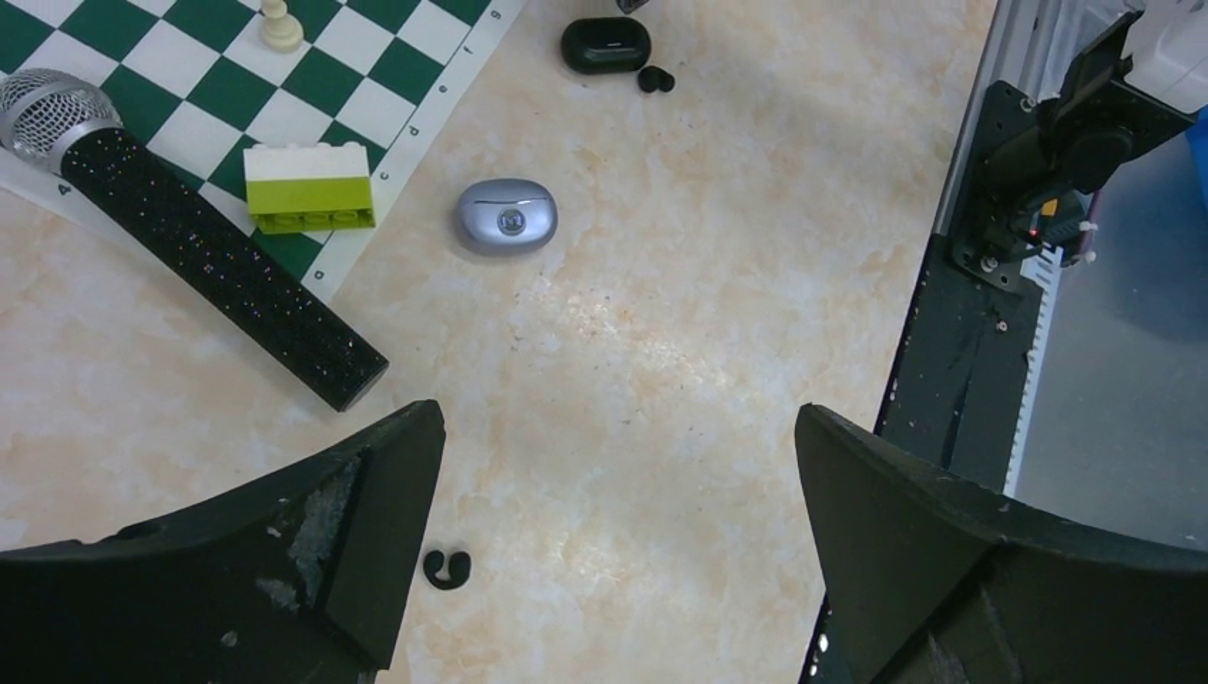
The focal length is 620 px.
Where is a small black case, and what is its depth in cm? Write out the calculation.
Location: (606, 43)
Opposite edges: (561, 45), (651, 45)
Size in pixels = 651 - 561 = 90 px
Actual size ~ 6.5 cm
Depth = focal length * actual size / size in pixels = 620 * 6.5 / 90 = 44.8 cm
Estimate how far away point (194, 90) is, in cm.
36.4
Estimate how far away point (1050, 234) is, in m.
0.543
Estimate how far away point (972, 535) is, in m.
0.075
